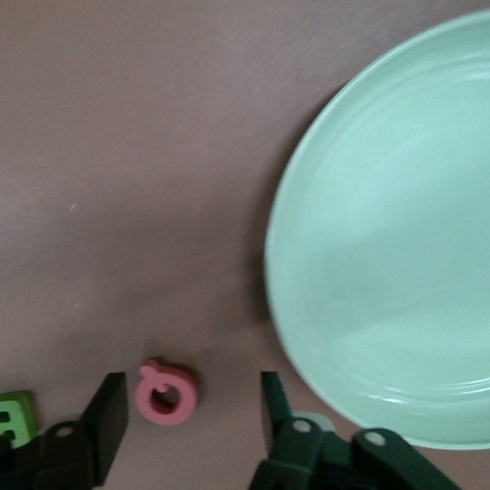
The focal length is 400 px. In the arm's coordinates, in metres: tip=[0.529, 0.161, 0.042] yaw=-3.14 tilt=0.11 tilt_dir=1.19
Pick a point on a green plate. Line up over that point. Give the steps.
Green plate: at (405, 237)
Going straight down, the gripper lands at: (201, 339)
Error right in the image ≈ 0.101 m
Error up in the image ≈ 0.056 m
Image right, in the arm's axes = (cos(yaw), sin(yaw)) = (cos(-3.14), sin(-3.14)) = (-1.000, -0.002)
Image up, in the arm's axes = (-sin(yaw), cos(yaw)) = (0.002, -1.000)
Move = error right × image right + error up × image up = 0.101 × (-1.000, -0.002) + 0.056 × (0.002, -1.000) = (-0.101, -0.056) m
New position = tip + move = (0.529, 0.161) + (-0.101, -0.056) = (0.428, 0.105) m
Distance to move = √((-0.101)² + (-0.056)²) = 0.115 m
Lined up before the move (within 0.02 m)? 0.115 ≥ 0.02, so no
